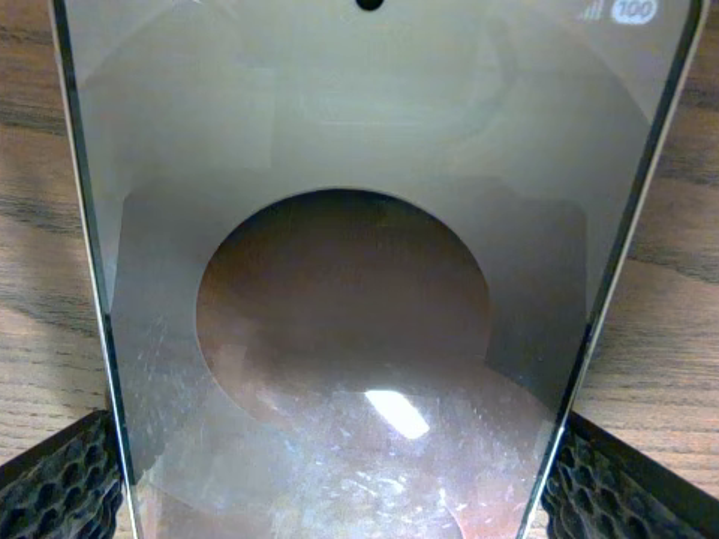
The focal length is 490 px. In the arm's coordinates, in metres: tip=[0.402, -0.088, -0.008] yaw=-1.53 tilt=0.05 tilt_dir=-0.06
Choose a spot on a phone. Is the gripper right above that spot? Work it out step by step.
Phone: at (364, 163)
Spot straight below the gripper: (315, 441)
Offset right in the picture ≈ 0.006 m
Offset up in the picture ≈ 0.055 m
Picture right, in the arm's axes = (cos(yaw), sin(yaw)) = (cos(-1.53), sin(-1.53)) = (0.041, -0.999)
Picture up, in the arm's axes = (-sin(yaw), cos(yaw)) = (0.999, 0.041)
Move = offset right · picture right + offset up · picture up = 0.006 · (0.041, -0.999) + 0.055 · (0.999, 0.041) = (0.055, -0.004) m
Goal = tip + move = (0.402, -0.088) + (0.055, -0.004) = (0.457, -0.092) m
Distance to move = √(0.055² + (-0.004)²) = 0.055 m
Lined up (within 0.02 m)? 0.055 ≥ 0.02, so no
